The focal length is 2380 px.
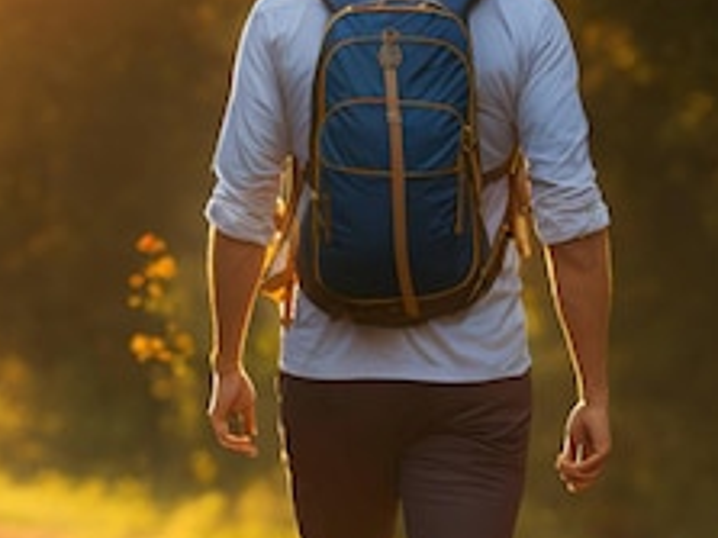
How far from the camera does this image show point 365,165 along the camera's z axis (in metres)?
4.47

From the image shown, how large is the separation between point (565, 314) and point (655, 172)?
9.69m

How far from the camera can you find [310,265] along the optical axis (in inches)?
179

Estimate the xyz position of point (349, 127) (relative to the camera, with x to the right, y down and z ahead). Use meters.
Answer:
(-0.02, -0.26, 4.47)

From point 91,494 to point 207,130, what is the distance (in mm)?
3172

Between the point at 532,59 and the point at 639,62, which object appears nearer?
the point at 532,59

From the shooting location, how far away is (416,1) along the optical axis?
14.7ft

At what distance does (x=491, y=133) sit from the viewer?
4.61 metres

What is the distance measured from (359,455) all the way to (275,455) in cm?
804

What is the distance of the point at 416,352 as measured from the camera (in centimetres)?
455

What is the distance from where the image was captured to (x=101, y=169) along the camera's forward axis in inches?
707

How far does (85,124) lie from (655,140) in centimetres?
520

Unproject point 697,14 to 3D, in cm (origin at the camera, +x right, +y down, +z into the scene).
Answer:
(136, -103, 981)

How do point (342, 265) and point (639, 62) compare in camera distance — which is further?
point (639, 62)

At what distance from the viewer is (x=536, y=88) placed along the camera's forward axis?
4.53 m

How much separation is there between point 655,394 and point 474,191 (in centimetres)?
1020

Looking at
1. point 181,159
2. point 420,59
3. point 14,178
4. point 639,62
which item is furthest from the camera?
point 14,178

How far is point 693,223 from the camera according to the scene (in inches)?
581

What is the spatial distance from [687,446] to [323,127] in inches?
406

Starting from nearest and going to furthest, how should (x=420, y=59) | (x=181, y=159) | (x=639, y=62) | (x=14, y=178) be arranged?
(x=420, y=59) → (x=639, y=62) → (x=181, y=159) → (x=14, y=178)

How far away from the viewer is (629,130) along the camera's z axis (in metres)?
13.6

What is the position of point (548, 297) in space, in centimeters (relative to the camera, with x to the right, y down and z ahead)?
(88, 14, 1125)

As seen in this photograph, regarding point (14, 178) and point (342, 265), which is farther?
point (14, 178)
